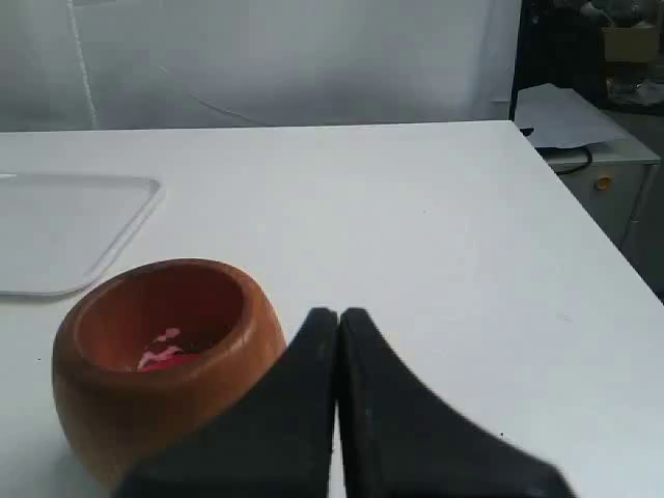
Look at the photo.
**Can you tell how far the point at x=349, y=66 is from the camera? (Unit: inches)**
29.0 inches

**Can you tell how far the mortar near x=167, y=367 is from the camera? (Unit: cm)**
21.9 centimeters

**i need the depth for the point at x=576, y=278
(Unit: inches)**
16.7 inches

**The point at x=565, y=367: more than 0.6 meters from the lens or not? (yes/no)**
no

